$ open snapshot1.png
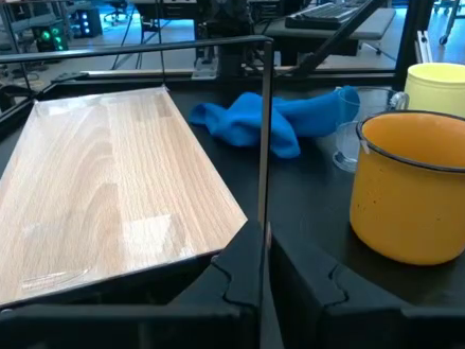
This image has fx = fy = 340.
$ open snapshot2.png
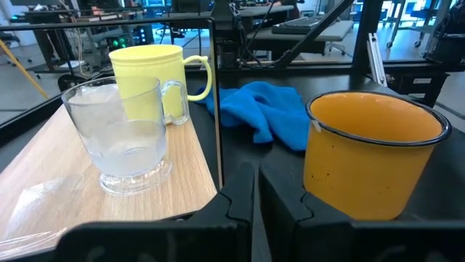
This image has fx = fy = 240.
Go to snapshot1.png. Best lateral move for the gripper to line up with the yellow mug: right.
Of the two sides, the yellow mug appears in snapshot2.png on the left.
